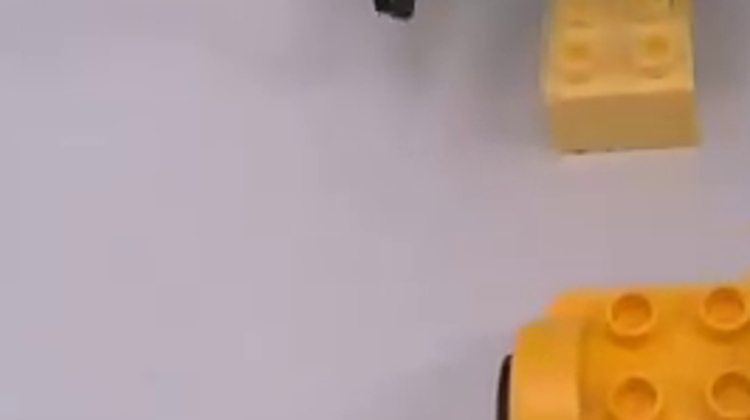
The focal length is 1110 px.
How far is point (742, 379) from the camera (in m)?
0.178
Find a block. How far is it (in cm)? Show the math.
Position in the image: (618, 88)
Endpoints: (544, 66), (693, 57)
Size in the image = √((693 - 544)² + (66 - 57)²) = 149 px
Physical size ≈ 3.2 cm
Distance = focal length · physical size / size in the image = 1110 · 3.2 / 149 = 23.8 cm
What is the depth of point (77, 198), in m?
0.259
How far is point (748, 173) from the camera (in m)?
0.233
